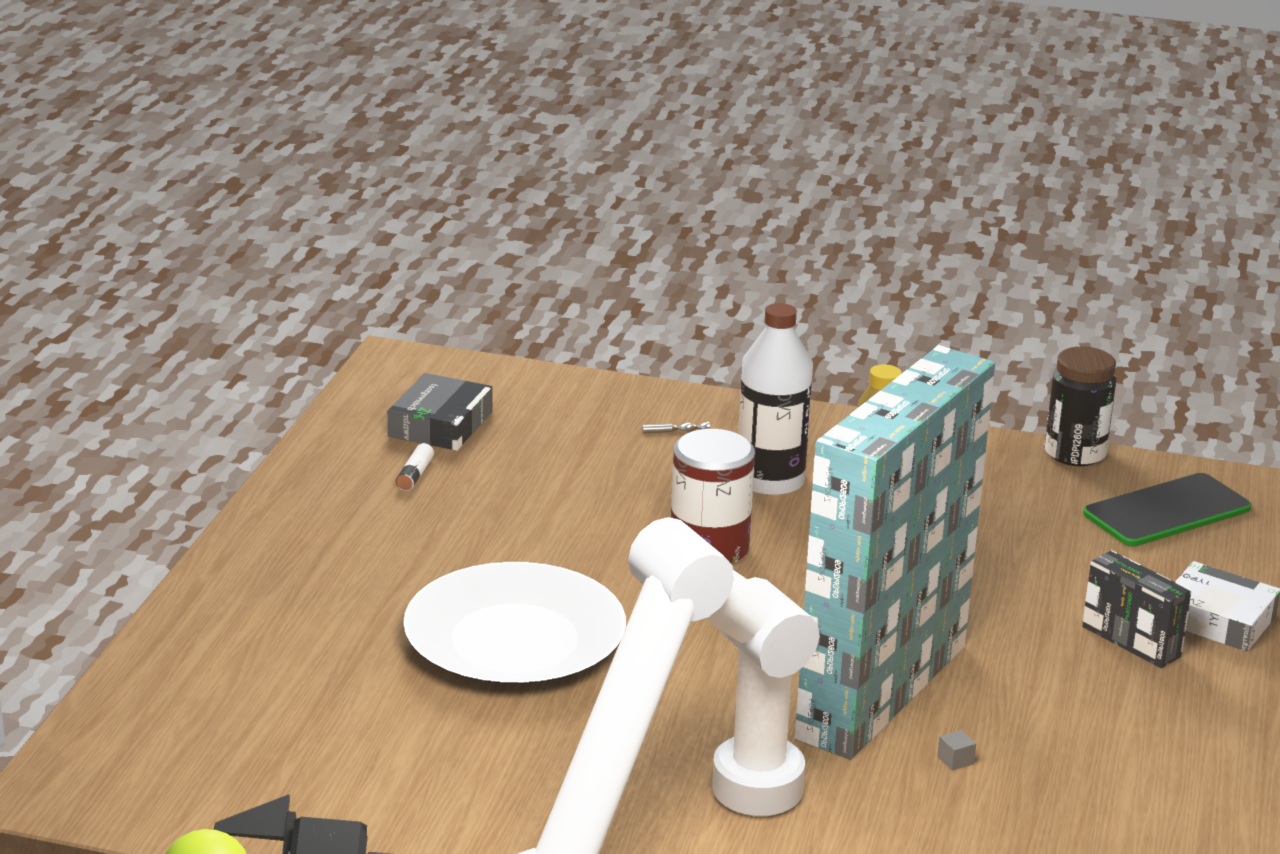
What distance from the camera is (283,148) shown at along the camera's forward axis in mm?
5649

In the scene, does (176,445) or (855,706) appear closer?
(855,706)

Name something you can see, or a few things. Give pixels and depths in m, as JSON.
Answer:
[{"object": "box", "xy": [1228, 606], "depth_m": 2.191}]

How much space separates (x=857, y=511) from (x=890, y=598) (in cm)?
11.0

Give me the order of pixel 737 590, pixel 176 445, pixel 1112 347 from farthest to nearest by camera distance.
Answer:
pixel 1112 347 > pixel 176 445 > pixel 737 590

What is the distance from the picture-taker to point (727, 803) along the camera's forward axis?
195.0cm

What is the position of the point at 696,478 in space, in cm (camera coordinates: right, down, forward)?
(5.1, 4.6, 223.2)

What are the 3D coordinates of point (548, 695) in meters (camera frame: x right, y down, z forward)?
(-0.077, 0.226, 2.088)

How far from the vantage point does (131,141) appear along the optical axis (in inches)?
222.82

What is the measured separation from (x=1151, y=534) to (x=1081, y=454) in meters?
0.146

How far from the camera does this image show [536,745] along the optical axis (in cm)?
202.4

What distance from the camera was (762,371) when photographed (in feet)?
7.698

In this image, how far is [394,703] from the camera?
2.071 m

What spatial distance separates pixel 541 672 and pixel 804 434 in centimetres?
42.6

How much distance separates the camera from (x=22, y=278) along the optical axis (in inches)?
196.56

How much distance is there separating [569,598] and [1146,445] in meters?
2.505

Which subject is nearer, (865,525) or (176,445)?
(865,525)

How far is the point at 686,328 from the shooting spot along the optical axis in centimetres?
487.9
